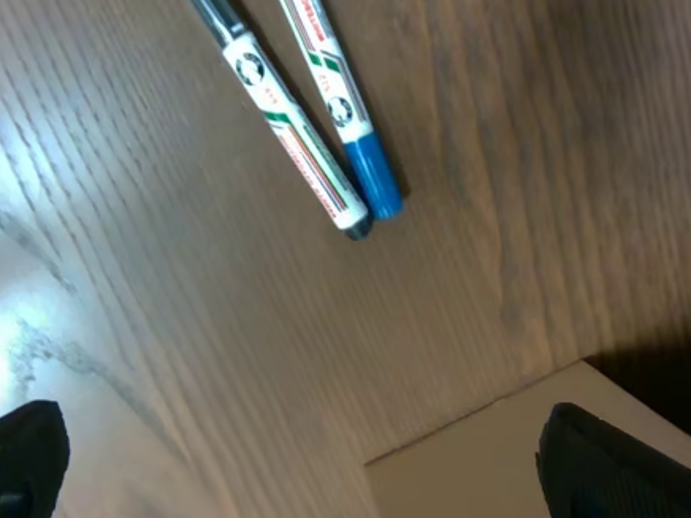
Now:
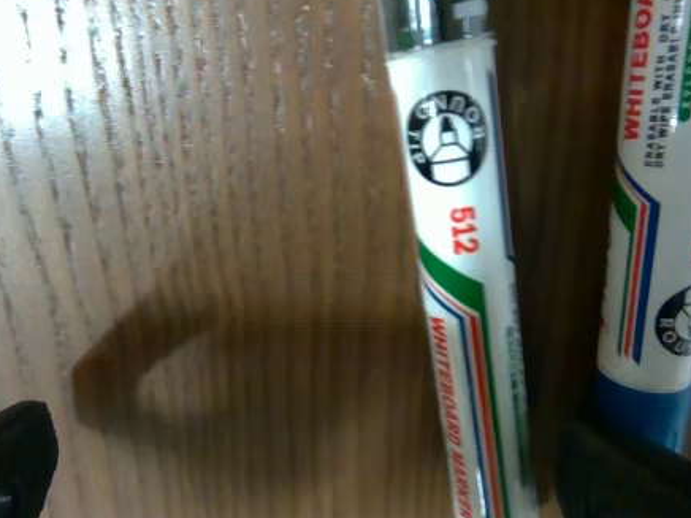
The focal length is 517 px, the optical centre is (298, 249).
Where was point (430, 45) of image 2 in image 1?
[232, 41]
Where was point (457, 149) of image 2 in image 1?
[253, 70]
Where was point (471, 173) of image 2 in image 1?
[261, 76]
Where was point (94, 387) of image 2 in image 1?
[168, 226]
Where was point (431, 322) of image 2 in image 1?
[277, 134]
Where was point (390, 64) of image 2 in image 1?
[223, 52]
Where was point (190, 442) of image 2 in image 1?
[216, 239]
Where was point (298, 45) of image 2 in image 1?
[194, 60]
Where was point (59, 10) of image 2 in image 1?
[110, 79]
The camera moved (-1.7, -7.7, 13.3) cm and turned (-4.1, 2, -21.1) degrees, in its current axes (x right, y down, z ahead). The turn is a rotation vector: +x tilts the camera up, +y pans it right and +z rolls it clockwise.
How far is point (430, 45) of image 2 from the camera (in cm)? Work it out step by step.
Same point in image 1: (232, 41)
Lens distortion: small
Without the rotation = (232, 41) rotated by (4.1, -2, 21.1) degrees = (301, -17)
Parallax in x = 301 - 430 = -129 px
Pixels from centre = 301 - 298 = 3 px
Depth = (focal length * move right - pixels from centre * move ahead) / parallax = (517 * (-1.7) - 3 * 13.3) / (-129) = (-878.9 - 39.9) / (-129) = -918.8 / (-129) = 7.1 cm
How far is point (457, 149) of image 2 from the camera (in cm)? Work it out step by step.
Same point in image 1: (253, 70)
Lens distortion: small
Without the rotation = (253, 70) rotated by (4.1, -2, 21.1) degrees = (310, 20)
Parallax in x = 310 - 457 = -147 px
Pixels from centre = 310 - 298 = 12 px
Depth = (focal length * move right - pixels from centre * move ahead) / parallax = (517 * (-1.7) - 12 * 13.3) / (-147) = (-878.9 - 159.6) / (-147) = -1038.5 / (-147) = 7.1 cm
